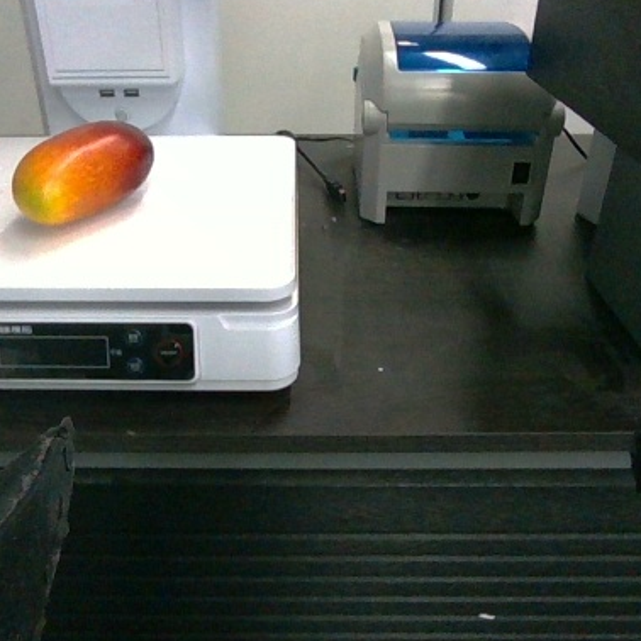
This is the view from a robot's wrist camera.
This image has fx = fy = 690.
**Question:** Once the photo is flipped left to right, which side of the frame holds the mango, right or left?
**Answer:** right

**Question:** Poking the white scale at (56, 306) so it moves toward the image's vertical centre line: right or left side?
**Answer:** left

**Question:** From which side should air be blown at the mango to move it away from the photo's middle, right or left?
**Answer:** right

